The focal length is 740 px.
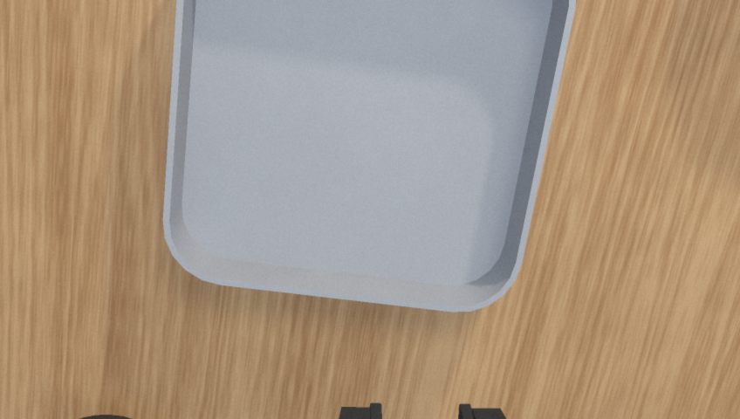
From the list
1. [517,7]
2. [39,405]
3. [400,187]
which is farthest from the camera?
[39,405]

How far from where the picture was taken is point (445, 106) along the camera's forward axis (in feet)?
1.250

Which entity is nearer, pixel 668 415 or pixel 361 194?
pixel 361 194

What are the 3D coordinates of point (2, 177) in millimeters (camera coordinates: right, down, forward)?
(-193, -17, 388)

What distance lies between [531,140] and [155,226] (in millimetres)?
204

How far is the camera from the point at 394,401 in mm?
433

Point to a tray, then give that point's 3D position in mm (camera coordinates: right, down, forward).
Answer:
(360, 144), at (-5, -34, 385)

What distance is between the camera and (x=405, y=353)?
0.424 meters

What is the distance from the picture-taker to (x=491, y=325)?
1.379 feet

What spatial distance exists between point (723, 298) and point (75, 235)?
1.192 ft

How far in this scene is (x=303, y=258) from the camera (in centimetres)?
40.2

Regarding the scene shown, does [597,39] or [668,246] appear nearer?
[597,39]

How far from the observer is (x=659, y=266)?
413 mm

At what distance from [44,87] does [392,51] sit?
17.8 centimetres

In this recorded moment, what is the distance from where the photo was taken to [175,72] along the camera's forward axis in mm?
344

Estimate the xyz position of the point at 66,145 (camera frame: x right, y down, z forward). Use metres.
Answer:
(-0.158, -0.033, 0.384)

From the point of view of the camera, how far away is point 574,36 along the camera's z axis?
0.376 meters

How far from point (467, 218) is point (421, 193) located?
0.029 metres
